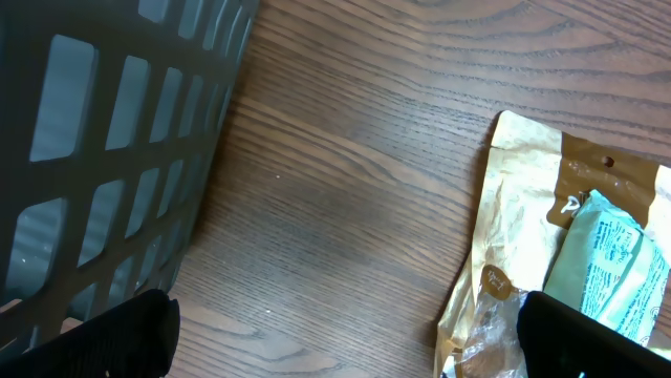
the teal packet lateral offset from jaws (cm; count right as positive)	15.7
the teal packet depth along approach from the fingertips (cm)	8.2
